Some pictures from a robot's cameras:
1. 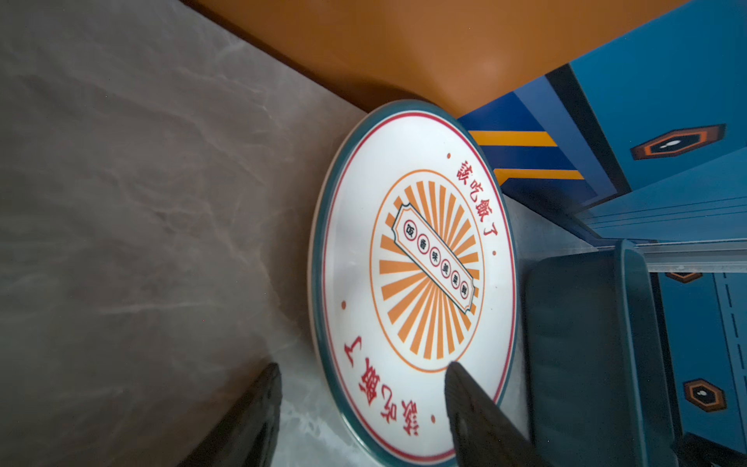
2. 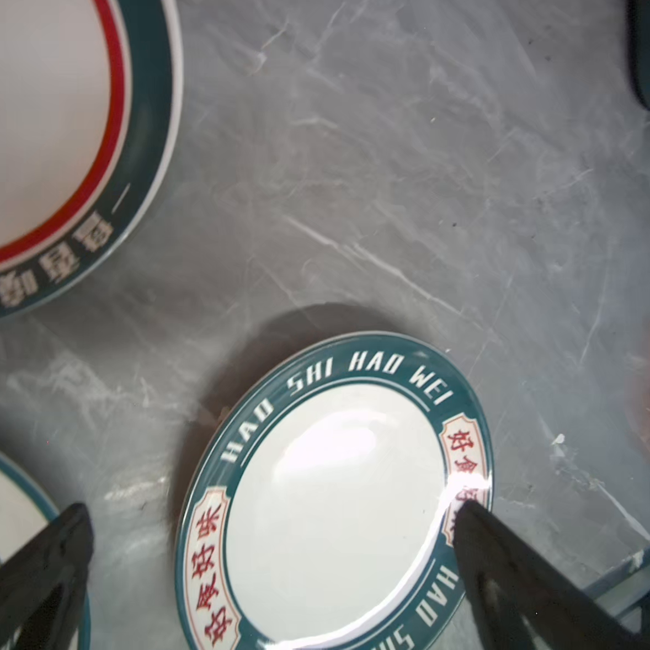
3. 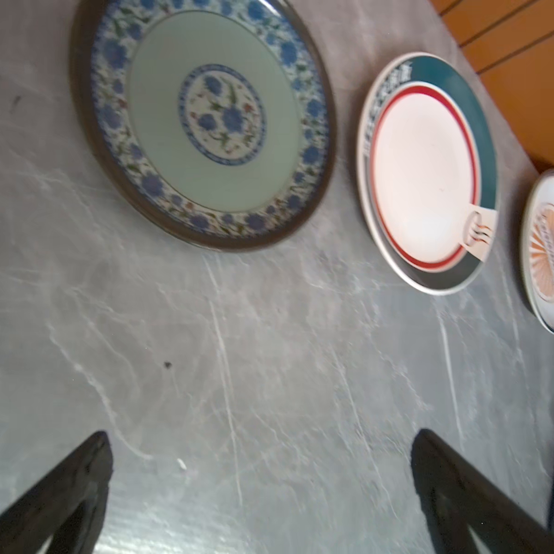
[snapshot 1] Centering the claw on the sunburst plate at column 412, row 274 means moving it 2.9 centimeters right and 0.1 centimeters up.
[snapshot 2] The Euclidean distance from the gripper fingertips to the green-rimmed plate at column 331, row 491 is 11.8 centimeters.
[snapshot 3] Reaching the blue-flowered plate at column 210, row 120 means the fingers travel 2.9 centimeters left, 8.0 centimeters up and 14.0 centimeters forward.
